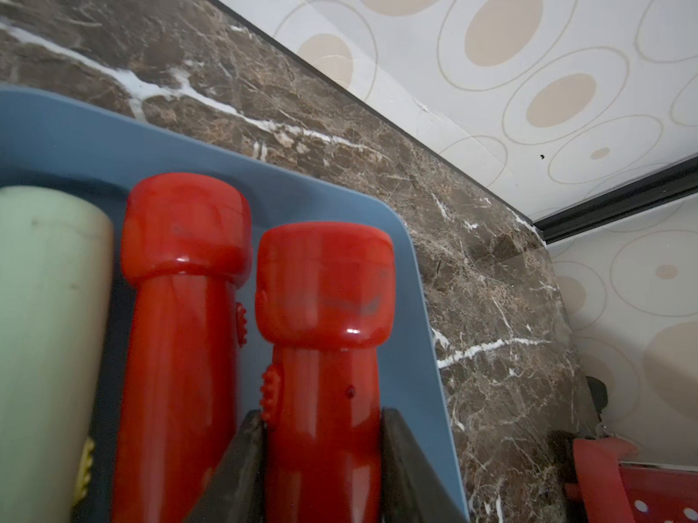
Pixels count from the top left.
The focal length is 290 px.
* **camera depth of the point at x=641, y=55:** 0.292 m.
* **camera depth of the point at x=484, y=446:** 0.223 m.
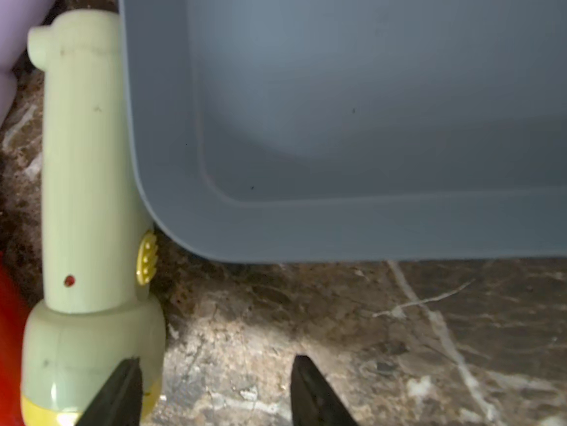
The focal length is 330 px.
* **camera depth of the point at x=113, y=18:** 0.088 m.
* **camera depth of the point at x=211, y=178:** 0.123 m.
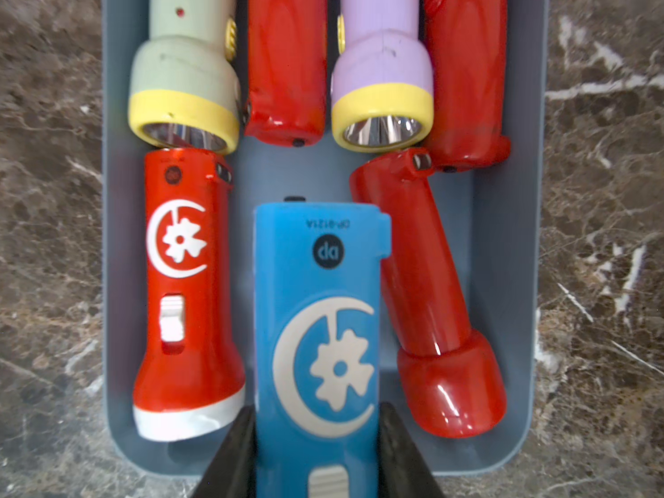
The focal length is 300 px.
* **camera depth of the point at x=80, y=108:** 0.155 m.
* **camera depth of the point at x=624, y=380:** 0.190 m.
